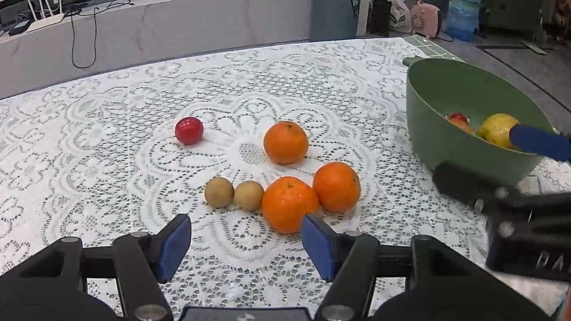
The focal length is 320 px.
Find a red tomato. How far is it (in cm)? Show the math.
Position in the image: (190, 128)
Edge pixels: (175, 131), (203, 131)
Apparent size = 203 - 175 = 28 px
Real size ≈ 3.1 cm
Distance = focal length · real size / apparent size = 320 · 3.1 / 28 = 35.4 cm
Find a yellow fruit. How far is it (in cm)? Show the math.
Position in the image: (249, 193)
Edge pixels: (244, 209), (252, 181)
Apparent size = √((252 - 244)² + (209 - 181)²) = 29 px
Real size ≈ 2.5 cm
Distance = focal length · real size / apparent size = 320 · 2.5 / 29 = 27.6 cm
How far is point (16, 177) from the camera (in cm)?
31.6
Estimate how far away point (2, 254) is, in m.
0.231
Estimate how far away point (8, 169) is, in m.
0.327
